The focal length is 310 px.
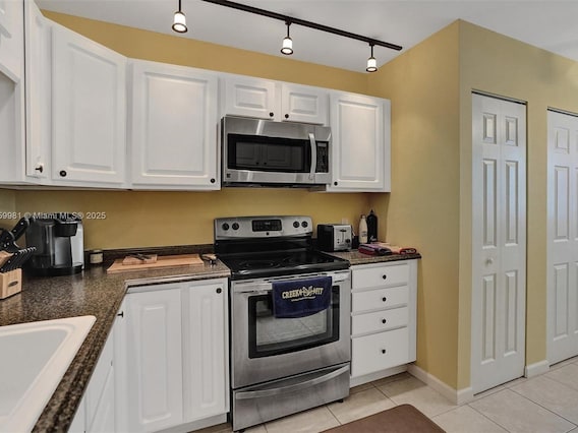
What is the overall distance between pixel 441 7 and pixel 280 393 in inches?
102

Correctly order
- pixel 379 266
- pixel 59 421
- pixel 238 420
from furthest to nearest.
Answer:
pixel 379 266 > pixel 238 420 > pixel 59 421

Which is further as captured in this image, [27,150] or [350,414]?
[350,414]

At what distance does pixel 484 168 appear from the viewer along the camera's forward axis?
2131 mm

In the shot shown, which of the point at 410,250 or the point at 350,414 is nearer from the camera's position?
the point at 350,414

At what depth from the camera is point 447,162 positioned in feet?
6.96

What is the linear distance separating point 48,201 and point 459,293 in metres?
2.73

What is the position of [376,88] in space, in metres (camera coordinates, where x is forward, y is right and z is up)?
(2.87, 0.80, 1.18)

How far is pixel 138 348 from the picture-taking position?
66.4 inches

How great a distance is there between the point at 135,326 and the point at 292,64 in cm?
227

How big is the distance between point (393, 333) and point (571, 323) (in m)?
1.63

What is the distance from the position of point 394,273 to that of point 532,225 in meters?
1.12

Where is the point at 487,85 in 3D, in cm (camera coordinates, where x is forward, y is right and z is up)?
(211, 137, 90)

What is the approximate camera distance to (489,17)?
1988 mm

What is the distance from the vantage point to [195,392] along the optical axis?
71.9 inches

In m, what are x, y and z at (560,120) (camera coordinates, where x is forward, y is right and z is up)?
(2.47, 2.21, 0.78)

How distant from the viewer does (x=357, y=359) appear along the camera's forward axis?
7.28 ft

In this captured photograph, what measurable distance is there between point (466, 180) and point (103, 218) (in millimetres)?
2458

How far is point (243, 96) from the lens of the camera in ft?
7.19

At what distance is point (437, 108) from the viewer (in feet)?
7.19

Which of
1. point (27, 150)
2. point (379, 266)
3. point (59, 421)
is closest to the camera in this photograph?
point (59, 421)

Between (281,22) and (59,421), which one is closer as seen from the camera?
(59,421)

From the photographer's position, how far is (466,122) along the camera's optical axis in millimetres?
2042
